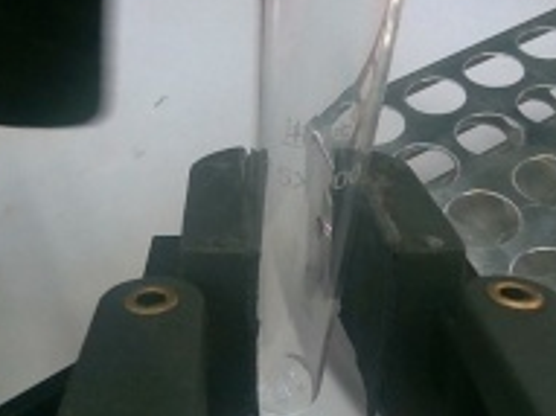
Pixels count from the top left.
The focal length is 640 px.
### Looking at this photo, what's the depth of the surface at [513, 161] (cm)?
About 17.9 centimeters

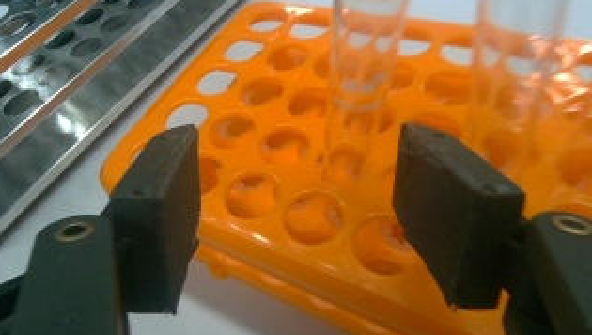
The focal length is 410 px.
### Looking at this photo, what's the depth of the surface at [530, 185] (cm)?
About 12.1 centimeters

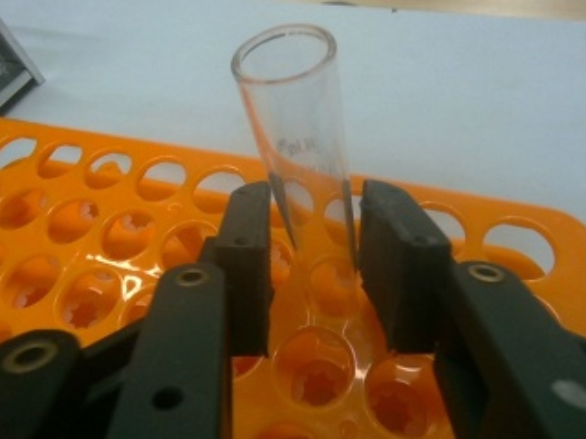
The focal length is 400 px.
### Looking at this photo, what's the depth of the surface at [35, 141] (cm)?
About 16.0 centimeters

